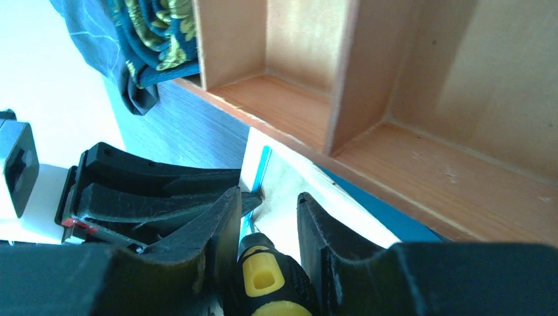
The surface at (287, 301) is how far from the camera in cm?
8 cm
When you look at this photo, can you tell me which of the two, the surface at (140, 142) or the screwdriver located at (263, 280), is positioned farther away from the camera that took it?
the surface at (140, 142)
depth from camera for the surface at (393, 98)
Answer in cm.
13 cm
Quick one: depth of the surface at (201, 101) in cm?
26 cm
